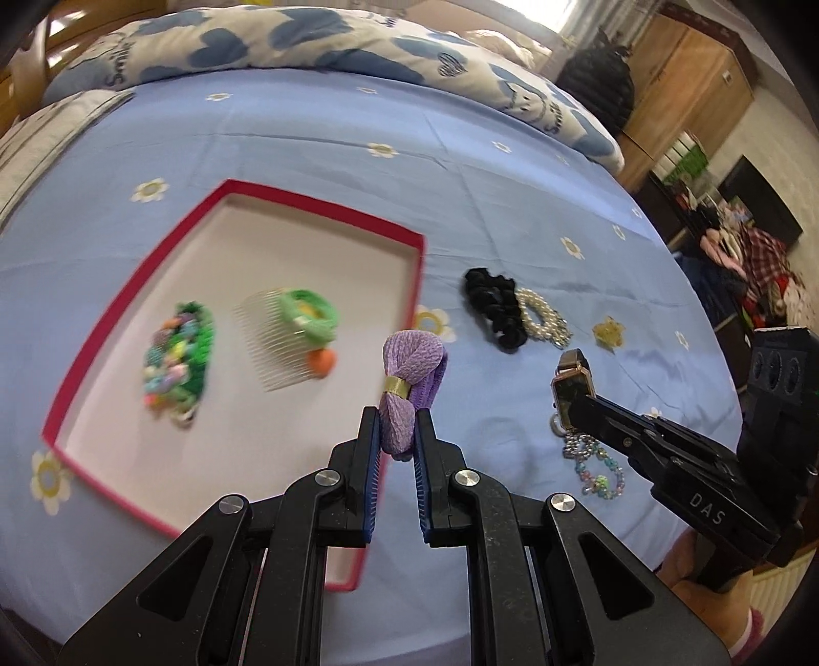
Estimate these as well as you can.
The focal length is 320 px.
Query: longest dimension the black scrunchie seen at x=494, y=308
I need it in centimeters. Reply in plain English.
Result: The longest measurement of the black scrunchie seen at x=494, y=308 is around 8.8 cm.
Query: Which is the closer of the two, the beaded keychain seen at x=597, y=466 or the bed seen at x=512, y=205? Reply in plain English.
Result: Checking the beaded keychain seen at x=597, y=466 against the bed seen at x=512, y=205, the one with less depth is the beaded keychain.
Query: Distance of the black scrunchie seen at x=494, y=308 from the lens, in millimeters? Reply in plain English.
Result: The depth of the black scrunchie seen at x=494, y=308 is 274 mm.
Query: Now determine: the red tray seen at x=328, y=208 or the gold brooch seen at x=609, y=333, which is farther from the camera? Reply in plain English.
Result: Out of the red tray seen at x=328, y=208 and the gold brooch seen at x=609, y=333, the one further from the camera is the gold brooch.
